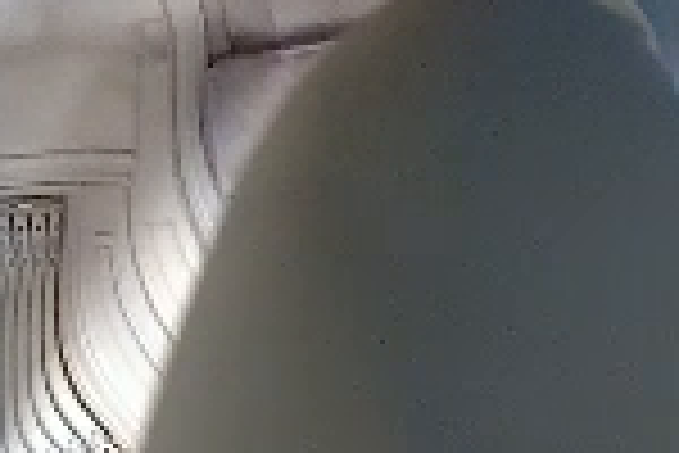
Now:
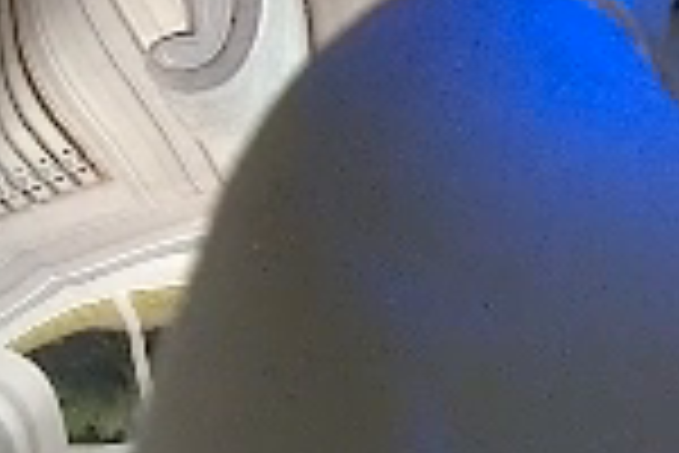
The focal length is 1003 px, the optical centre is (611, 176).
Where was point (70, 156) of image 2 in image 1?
[96, 437]
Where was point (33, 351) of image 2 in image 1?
out of view
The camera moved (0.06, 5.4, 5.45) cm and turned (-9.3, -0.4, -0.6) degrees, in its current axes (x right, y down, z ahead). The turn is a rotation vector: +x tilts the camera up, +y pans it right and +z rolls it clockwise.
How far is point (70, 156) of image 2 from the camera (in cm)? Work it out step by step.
Same point in image 1: (96, 437)
Lens distortion: small, but non-square pixels can throw off triangulation
Depth by eye ≈ 58.9 cm
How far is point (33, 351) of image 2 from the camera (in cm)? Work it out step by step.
Same point in image 1: out of view, so can't triangulate
Depth by eye ≈ 73.1 cm
